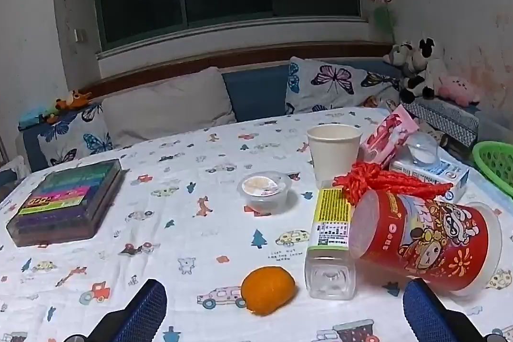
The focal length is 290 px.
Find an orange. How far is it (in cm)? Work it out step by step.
Location: (268, 288)
Edge pixels: (246, 302), (289, 273)
Span in pixels = sqrt((289 - 246)**2 + (302 - 273)**2) = 52 px
Actual span ~ 4.6 cm
Depth = focal length * actual span / span in pixels = 290 * 4.6 / 52 = 25.7 cm
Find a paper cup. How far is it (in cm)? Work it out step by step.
Location: (334, 144)
Edge pixels: (312, 157), (357, 150)
Span in pixels = sqrt((357 - 312)**2 + (157 - 150)**2) = 46 px
Actual span ~ 6.2 cm
Depth = focal length * actual span / span in pixels = 290 * 6.2 / 46 = 39.1 cm
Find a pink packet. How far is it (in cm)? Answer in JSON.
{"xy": [398, 125], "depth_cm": 37.2}
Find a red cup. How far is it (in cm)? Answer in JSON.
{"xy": [443, 243], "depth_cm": 19.2}
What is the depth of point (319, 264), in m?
0.237
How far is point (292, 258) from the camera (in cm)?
30.8
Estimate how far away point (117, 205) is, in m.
0.439
